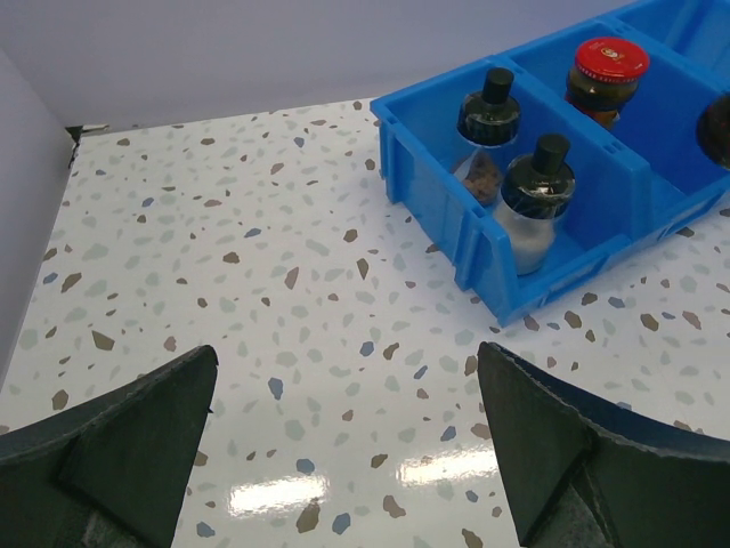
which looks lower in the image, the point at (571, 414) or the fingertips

The point at (571, 414).

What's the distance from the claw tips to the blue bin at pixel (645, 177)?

13.7 inches.

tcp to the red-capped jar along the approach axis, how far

13.1 inches.

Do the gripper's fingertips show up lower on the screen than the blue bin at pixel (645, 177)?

Yes.

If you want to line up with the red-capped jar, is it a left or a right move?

Right.

